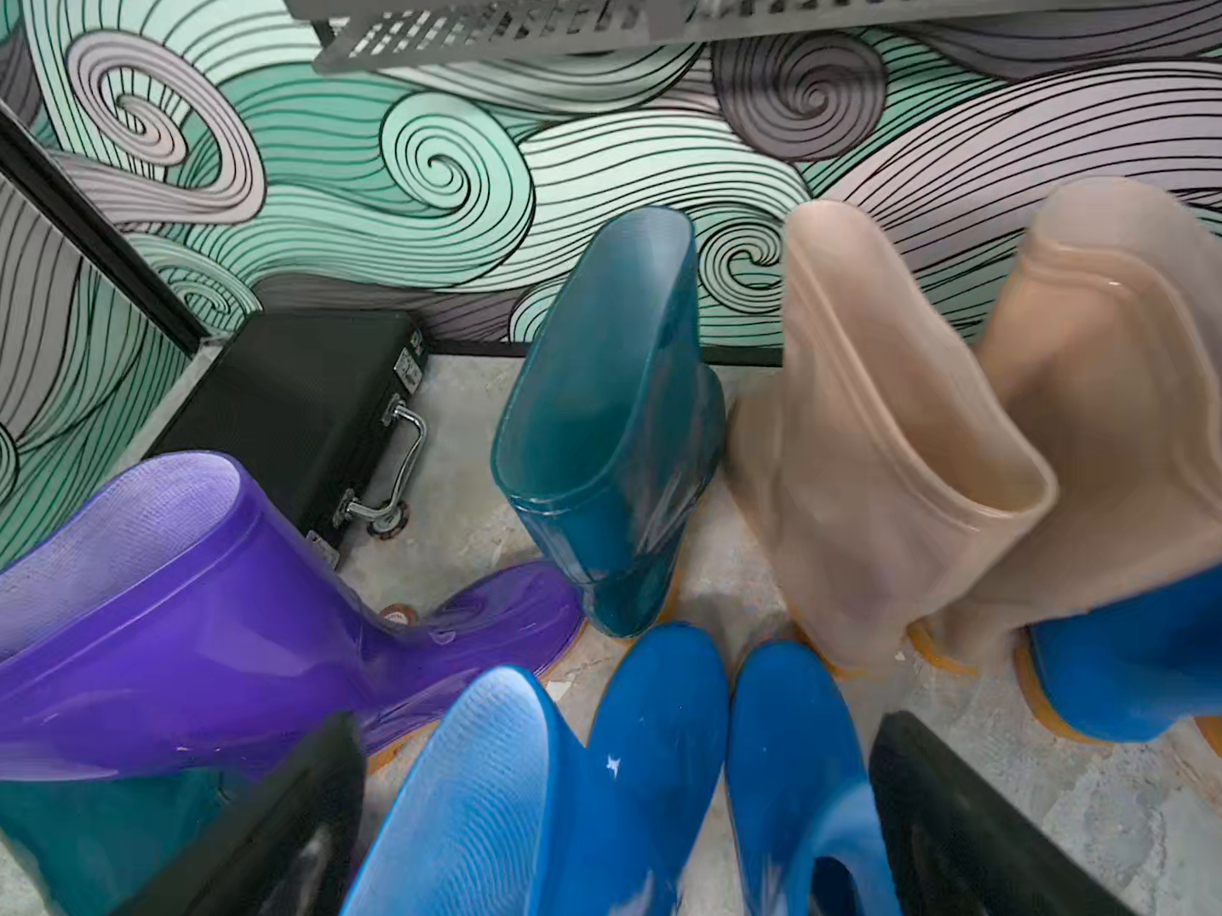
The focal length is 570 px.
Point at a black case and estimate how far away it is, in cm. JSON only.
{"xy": [297, 390], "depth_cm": 55.7}
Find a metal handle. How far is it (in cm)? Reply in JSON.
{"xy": [353, 511], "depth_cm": 52.5}
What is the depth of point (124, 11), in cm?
47.0
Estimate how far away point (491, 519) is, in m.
0.515
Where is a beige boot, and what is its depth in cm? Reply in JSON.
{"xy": [1143, 362], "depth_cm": 21.0}
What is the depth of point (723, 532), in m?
0.479
